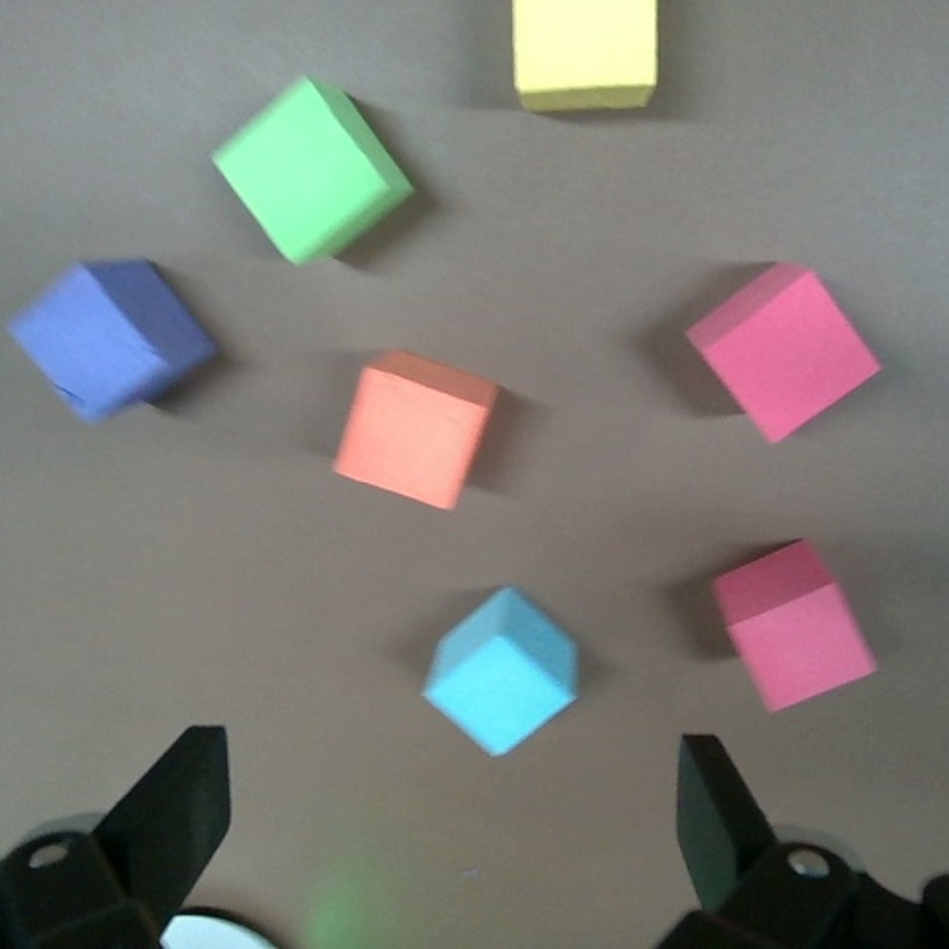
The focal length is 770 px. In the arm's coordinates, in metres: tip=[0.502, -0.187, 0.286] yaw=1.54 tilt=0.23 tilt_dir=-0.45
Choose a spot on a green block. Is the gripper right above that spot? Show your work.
Green block: pixel (309, 169)
Spot straight below the gripper: (532, 439)
Offset right in the image ≈ -0.098 m
Offset up in the image ≈ 0.144 m
Image right, in the arm's axes = (cos(yaw), sin(yaw)) = (cos(1.54), sin(1.54)) = (0.031, 1.000)
Image up, in the arm's axes = (-sin(yaw), cos(yaw)) = (-1.000, 0.031)
Move = offset right · image right + offset up · image up = -0.098 · (0.031, 1.000) + 0.144 · (-1.000, 0.031) = (-0.147, -0.094) m
Goal = tip + move = (0.502, -0.187) + (-0.147, -0.094) = (0.355, -0.281) m
Distance to move = √((-0.147)² + (-0.094)²) = 0.174 m
Lined up (within 0.02 m)? 0.174 ≥ 0.02, so no
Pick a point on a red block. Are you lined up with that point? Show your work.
Red block: pixel (420, 410)
Spot straight below the gripper: (532, 439)
Offset right in the image ≈ -0.053 m
Offset up in the image ≈ 0.029 m
Image right, in the arm's axes = (cos(yaw), sin(yaw)) = (cos(1.54), sin(1.54)) = (0.031, 1.000)
Image up, in the arm's axes = (-sin(yaw), cos(yaw)) = (-1.000, 0.031)
Move = offset right · image right + offset up · image up = -0.053 · (0.031, 1.000) + 0.029 · (-1.000, 0.031) = (-0.031, -0.052) m
Goal = tip + move = (0.502, -0.187) + (-0.031, -0.052) = (0.471, -0.239) m
Distance to move = √((-0.031)² + (-0.052)²) = 0.061 m
Lined up (within 0.02 m)? 0.061 ≥ 0.02, so no
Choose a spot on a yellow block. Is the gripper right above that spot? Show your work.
Yellow block: pixel (586, 54)
Spot straight below the gripper: (532, 439)
Offset right in the image ≈ 0.028 m
Offset up in the image ≈ 0.187 m
Image right, in the arm's axes = (cos(yaw), sin(yaw)) = (cos(1.54), sin(1.54)) = (0.031, 1.000)
Image up, in the arm's axes = (-sin(yaw), cos(yaw)) = (-1.000, 0.031)
Move = offset right · image right + offset up · image up = 0.028 · (0.031, 1.000) + 0.187 · (-1.000, 0.031) = (-0.186, 0.034) m
Goal = tip + move = (0.502, -0.187) + (-0.186, 0.034) = (0.316, -0.153) m
Distance to move = √((-0.186)² + 0.034²) = 0.189 m
Lined up (within 0.02 m)? 0.189 ≥ 0.02, so no
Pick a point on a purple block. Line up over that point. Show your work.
Purple block: pixel (111, 335)
Spot straight below the gripper: (532, 439)
Offset right in the image ≈ -0.212 m
Offset up in the image ≈ 0.069 m
Image right, in the arm's axes = (cos(yaw), sin(yaw)) = (cos(1.54), sin(1.54)) = (0.031, 1.000)
Image up, in the arm's axes = (-sin(yaw), cos(yaw)) = (-1.000, 0.031)
Move = offset right · image right + offset up · image up = -0.212 · (0.031, 1.000) + 0.069 · (-1.000, 0.031) = (-0.076, -0.210) m
Goal = tip + move = (0.502, -0.187) + (-0.076, -0.210) = (0.426, -0.397) m
Distance to move = √((-0.076)² + (-0.210)²) = 0.223 m
Lined up to begin with (within 0.02 m)? 0.223 ≥ 0.02, so no
